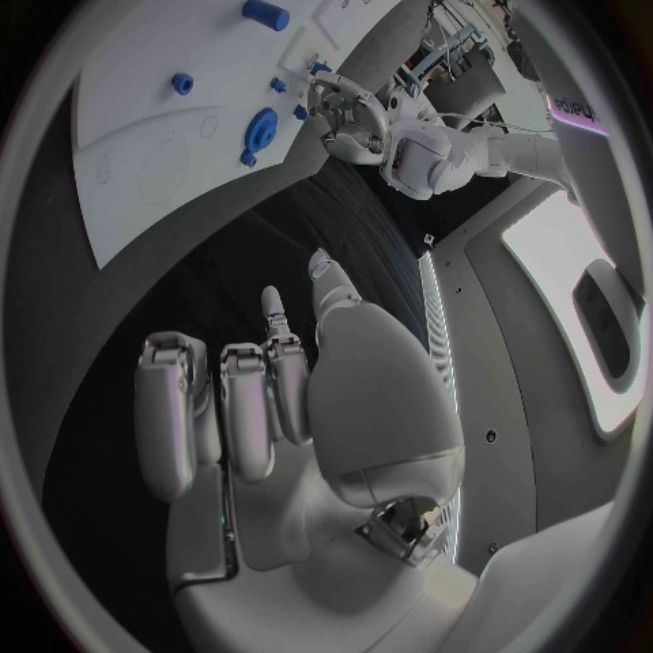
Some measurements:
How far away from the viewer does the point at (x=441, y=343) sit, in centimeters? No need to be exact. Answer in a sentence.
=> From where the picture was taken, the point at (x=441, y=343) is about 161 centimeters away.
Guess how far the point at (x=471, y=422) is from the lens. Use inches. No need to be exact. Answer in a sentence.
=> From the lens, the point at (x=471, y=422) is about 39 inches away.
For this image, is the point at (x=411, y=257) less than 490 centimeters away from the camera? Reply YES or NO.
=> YES.
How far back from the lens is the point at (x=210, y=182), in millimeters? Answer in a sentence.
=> The depth of the point at (x=210, y=182) is 198 millimeters.
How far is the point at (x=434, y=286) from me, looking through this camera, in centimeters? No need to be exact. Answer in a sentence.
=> Seen from the camera, the point at (x=434, y=286) lies at a depth of 216 centimeters.
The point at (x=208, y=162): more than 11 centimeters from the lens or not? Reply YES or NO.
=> YES.
